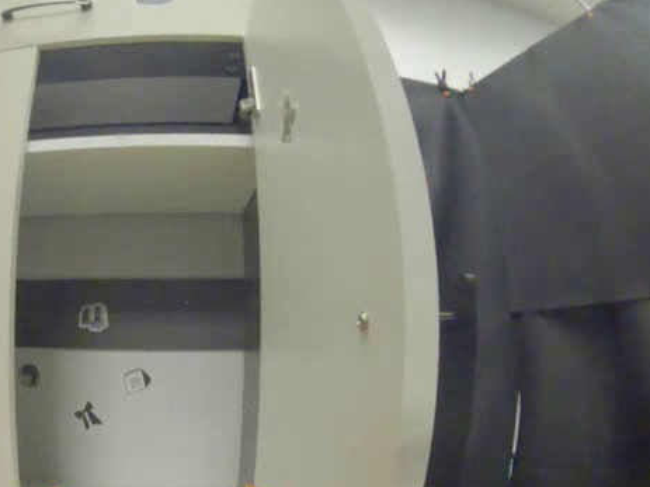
How far into the scene is the surface at (211, 316), counting from the camera?
0.652 m
Compare the depth of the surface at (325, 326) and the surface at (139, 166). Which is farther?
The surface at (139, 166)
How far off is the surface at (320, 369) from whoever took this picture?
0.248 m
What's the distance from my viewpoint to the surface at (246, 222)?
0.665 m
How far would I have to move to get from the surface at (320, 369) to the surface at (325, 326) in a straight line?
0.028 m
